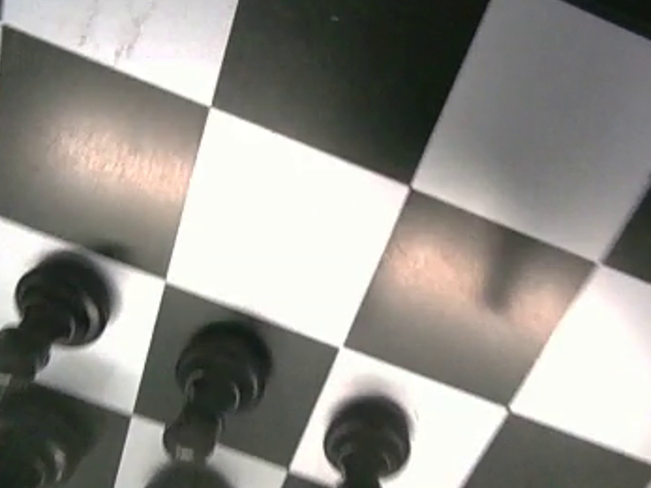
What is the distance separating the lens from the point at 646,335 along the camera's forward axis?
0.115 meters

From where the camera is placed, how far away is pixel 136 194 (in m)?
0.120

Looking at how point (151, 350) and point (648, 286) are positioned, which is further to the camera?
point (151, 350)

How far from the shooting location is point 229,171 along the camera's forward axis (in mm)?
115

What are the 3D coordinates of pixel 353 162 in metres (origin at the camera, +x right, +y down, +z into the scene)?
(0.004, -0.012, 0.111)

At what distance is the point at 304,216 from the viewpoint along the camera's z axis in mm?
116

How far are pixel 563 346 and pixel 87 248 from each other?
0.081 metres

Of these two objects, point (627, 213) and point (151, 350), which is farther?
point (151, 350)

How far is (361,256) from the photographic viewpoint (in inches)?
4.62

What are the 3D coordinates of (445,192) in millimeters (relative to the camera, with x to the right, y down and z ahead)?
(18, -8, 110)

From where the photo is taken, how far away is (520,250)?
11.2 centimetres

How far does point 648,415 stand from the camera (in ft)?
0.397

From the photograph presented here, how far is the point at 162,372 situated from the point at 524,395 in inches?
2.56

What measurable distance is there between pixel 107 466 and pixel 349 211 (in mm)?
76

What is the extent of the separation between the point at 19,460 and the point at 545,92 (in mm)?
110

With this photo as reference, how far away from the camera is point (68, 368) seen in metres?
0.138

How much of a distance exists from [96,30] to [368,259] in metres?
0.051

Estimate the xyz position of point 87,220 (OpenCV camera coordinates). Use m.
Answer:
(-0.038, -0.004, 0.123)

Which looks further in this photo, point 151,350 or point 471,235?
point 151,350

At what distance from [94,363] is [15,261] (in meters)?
0.022

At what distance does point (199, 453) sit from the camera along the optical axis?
0.112 metres
